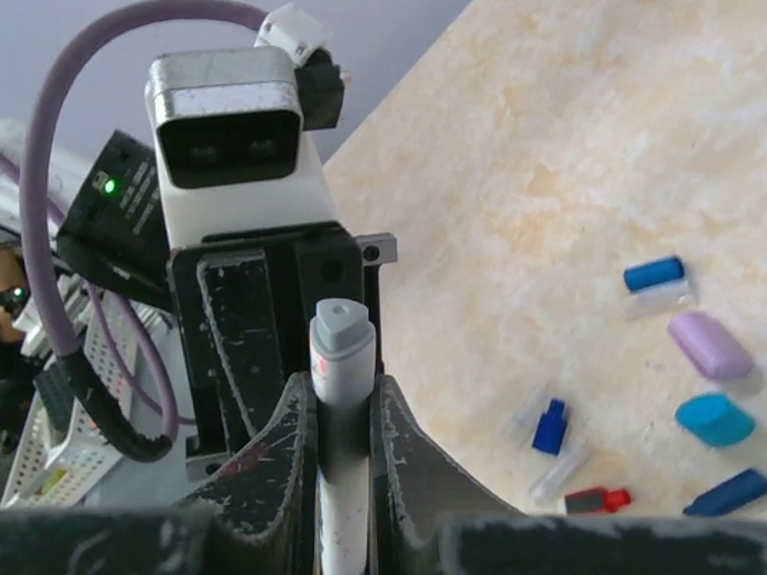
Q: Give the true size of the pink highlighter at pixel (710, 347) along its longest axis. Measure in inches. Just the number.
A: 1.7
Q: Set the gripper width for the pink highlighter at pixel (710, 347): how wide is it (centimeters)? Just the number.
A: 2.5
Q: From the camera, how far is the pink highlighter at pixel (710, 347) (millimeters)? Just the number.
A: 310
